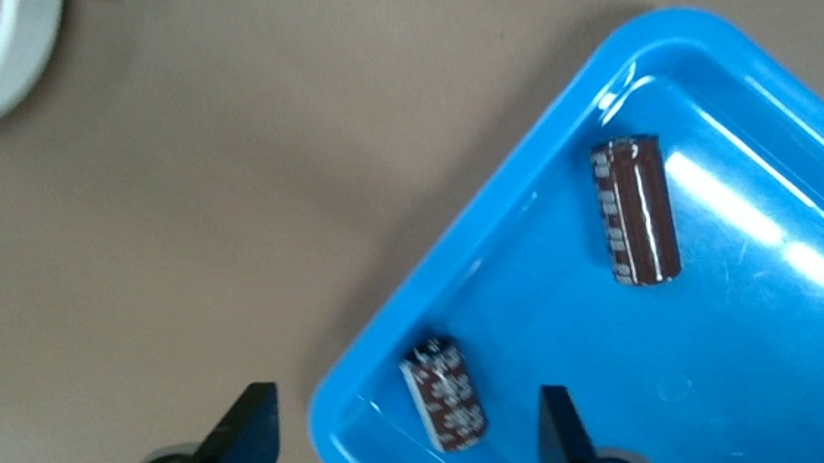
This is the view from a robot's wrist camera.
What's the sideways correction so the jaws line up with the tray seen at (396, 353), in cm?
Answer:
left by 1.2 cm
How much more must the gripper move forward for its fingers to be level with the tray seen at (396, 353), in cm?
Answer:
10.1 cm
